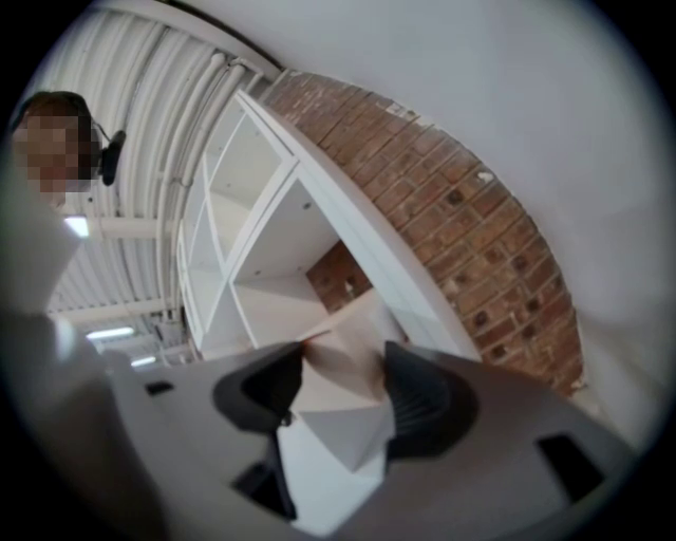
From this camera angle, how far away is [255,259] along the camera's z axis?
0.893ft

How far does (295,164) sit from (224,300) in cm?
37.8

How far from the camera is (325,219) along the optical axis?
296 millimetres

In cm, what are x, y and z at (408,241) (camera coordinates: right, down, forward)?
(18.1, -6.9, 40.5)

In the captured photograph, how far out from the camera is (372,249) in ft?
0.437

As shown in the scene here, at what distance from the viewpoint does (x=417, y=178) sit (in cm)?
37.8

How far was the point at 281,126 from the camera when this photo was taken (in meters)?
0.195

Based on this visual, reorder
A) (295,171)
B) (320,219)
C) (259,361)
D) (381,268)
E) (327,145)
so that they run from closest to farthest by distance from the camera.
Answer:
(259,361) → (381,268) → (295,171) → (320,219) → (327,145)

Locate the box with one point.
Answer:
[340,394]

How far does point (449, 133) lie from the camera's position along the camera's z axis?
313mm

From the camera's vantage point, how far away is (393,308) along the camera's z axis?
0.126m

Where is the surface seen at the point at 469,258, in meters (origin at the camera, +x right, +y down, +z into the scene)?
(0.318, -0.022, 0.331)

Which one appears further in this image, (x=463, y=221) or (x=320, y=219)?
(x=463, y=221)

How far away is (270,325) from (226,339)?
65.0cm

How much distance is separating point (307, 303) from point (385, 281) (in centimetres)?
32.7

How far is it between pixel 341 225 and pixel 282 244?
0.176m

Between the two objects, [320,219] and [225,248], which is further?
[225,248]

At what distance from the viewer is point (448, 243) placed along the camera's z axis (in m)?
0.355
